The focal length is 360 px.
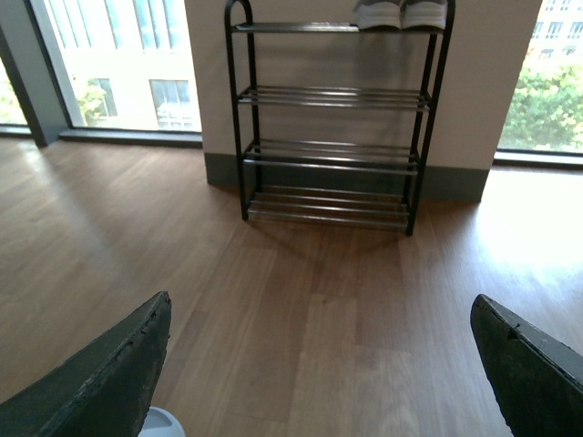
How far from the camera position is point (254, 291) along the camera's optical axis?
81.7 centimetres

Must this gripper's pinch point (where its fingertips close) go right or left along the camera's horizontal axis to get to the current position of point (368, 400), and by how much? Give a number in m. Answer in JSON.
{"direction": "right", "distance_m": 0.121}

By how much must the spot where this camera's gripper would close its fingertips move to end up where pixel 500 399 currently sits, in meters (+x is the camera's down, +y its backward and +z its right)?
(0.021, 0.011, 0.044)

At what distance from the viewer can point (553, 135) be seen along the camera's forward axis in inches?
56.12

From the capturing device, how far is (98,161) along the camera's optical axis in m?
1.408

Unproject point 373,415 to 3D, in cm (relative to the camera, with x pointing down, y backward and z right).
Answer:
(31.2, -58.1, 13.3)

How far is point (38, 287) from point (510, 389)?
985 millimetres

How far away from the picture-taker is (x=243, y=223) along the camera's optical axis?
1047mm

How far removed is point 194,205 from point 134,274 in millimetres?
329

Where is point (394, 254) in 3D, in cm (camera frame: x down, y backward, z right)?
(8.1, -92.3, 26.3)

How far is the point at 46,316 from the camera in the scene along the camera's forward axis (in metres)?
0.757

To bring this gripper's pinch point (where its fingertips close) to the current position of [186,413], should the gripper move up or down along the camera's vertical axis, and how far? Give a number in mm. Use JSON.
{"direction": "down", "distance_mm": 291}

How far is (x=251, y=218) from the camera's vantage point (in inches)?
42.14

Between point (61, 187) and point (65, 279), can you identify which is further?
point (61, 187)

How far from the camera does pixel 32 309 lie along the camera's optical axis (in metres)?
0.774

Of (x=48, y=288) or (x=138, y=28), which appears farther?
(x=138, y=28)

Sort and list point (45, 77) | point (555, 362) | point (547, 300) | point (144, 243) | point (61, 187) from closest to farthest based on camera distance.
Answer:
point (555, 362)
point (547, 300)
point (144, 243)
point (61, 187)
point (45, 77)

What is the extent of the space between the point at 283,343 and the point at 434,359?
281 mm

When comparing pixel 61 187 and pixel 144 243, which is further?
pixel 61 187

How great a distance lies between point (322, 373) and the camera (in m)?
0.646

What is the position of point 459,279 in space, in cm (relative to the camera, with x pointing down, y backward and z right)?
(13.4, -84.1, 39.2)

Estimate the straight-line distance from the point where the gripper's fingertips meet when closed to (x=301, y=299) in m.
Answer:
0.712

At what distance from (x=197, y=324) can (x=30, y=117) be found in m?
1.373

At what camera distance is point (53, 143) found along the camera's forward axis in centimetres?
158.9

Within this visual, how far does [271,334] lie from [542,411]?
676 millimetres

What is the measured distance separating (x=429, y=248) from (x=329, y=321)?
36.9cm

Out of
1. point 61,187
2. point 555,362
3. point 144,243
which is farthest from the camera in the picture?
point 61,187
